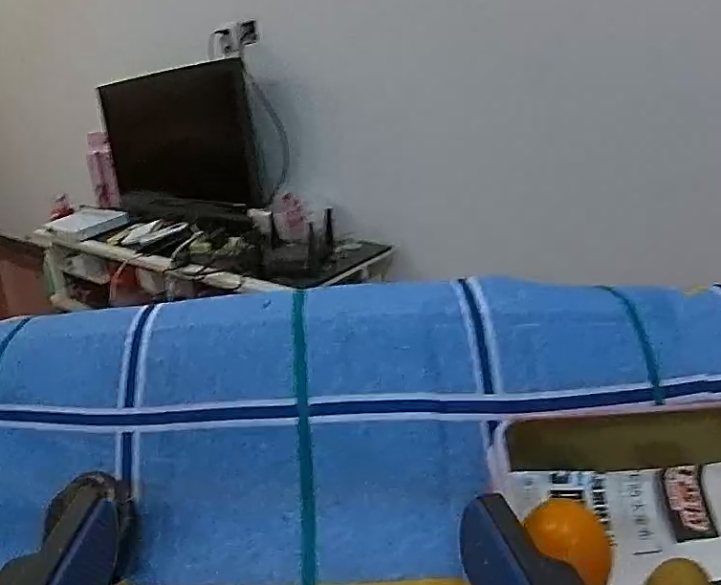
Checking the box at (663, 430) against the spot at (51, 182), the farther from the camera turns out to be the spot at (51, 182).
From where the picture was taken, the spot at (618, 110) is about 1.10 m away.
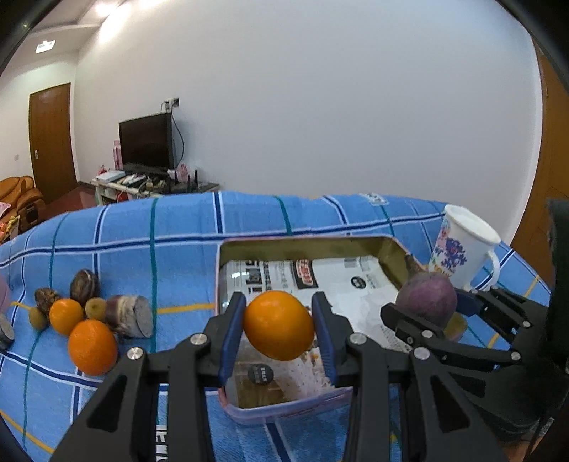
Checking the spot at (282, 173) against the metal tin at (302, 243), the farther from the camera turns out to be the spot at (282, 173).
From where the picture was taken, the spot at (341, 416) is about 0.11 m away.
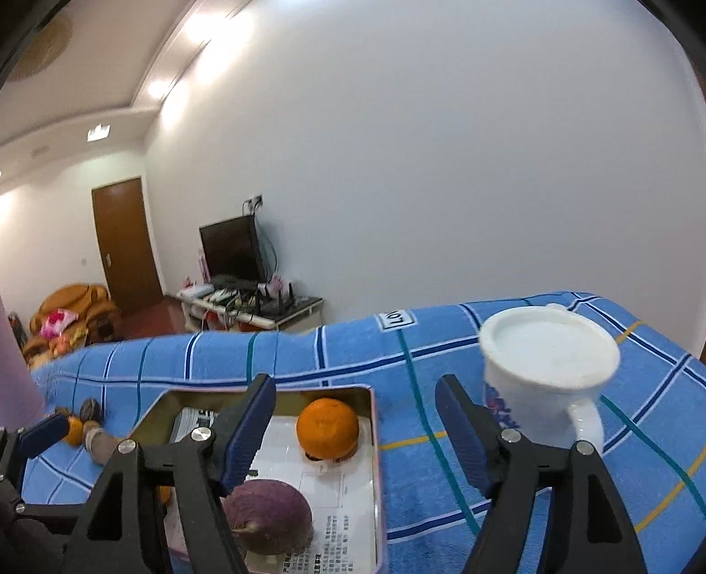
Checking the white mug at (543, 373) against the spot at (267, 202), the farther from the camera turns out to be the spot at (267, 202).
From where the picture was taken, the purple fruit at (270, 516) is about 0.10 m away.
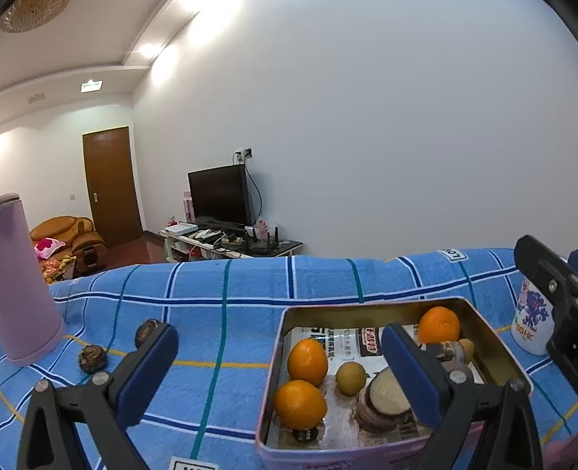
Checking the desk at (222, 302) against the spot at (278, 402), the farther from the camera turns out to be the desk at (222, 302).
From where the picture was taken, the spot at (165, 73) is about 2.34 m away.
